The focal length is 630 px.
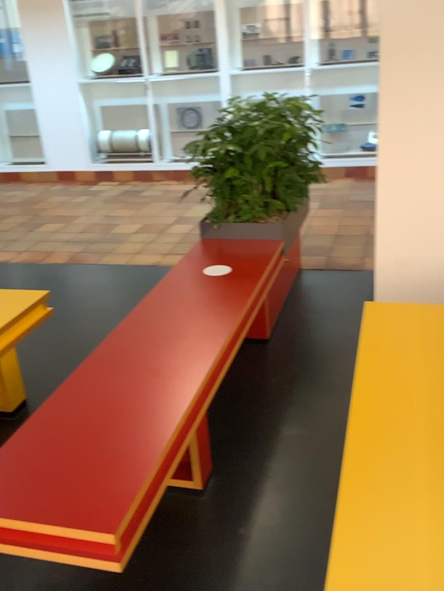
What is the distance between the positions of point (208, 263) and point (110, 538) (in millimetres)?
1828

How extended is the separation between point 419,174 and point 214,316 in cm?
144

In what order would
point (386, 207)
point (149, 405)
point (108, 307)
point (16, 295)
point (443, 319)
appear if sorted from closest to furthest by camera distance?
point (149, 405) < point (443, 319) < point (16, 295) < point (386, 207) < point (108, 307)

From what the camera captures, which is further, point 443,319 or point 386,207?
point 386,207

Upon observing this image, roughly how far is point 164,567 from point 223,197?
2150 millimetres

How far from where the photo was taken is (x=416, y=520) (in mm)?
1513

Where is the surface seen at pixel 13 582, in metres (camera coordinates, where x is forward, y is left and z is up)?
(2.03, 0.66, -0.90)

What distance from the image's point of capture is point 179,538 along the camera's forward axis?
6.99ft

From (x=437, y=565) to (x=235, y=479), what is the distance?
108 cm

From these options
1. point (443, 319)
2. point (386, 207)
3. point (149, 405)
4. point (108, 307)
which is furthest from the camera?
point (108, 307)

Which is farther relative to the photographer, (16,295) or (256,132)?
(256,132)

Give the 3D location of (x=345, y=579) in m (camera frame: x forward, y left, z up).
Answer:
(1.38, -0.27, -0.61)

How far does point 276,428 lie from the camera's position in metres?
2.65

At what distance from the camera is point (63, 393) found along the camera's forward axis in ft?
7.17

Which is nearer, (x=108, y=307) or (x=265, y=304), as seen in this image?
(x=265, y=304)

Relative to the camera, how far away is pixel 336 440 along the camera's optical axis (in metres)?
2.52

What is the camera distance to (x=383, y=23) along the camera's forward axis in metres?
3.03

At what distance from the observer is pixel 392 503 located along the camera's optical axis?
5.16 ft

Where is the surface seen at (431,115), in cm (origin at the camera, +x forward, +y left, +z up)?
(315, -107, 92)

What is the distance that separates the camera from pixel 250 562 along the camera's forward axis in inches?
79.3

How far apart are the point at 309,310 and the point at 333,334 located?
336 mm

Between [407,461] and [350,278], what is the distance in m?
2.40

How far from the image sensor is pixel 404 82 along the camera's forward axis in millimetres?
3120
